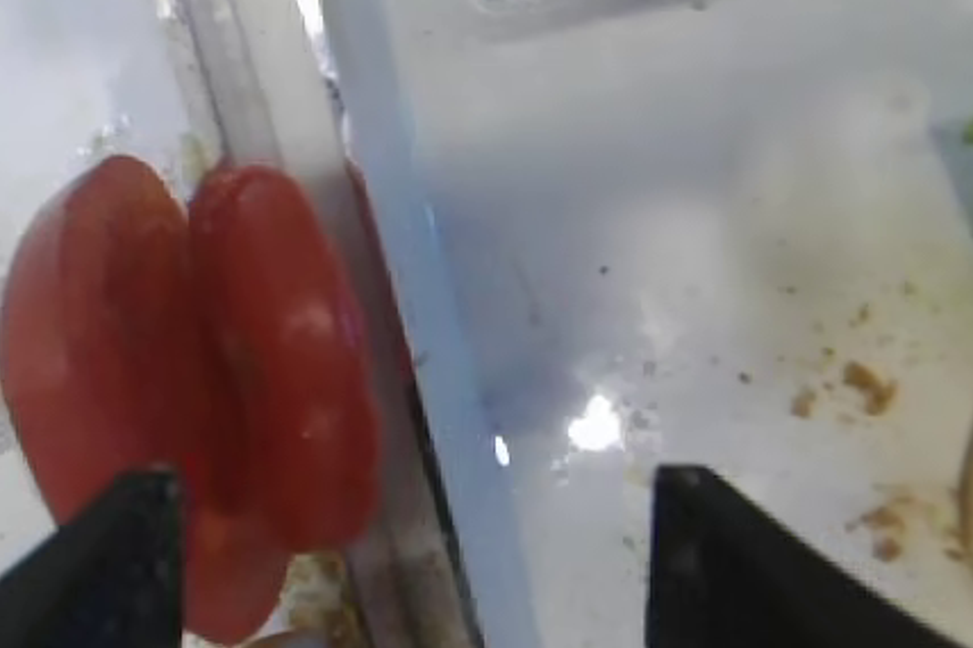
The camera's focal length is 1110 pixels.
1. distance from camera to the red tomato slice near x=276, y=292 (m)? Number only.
0.160
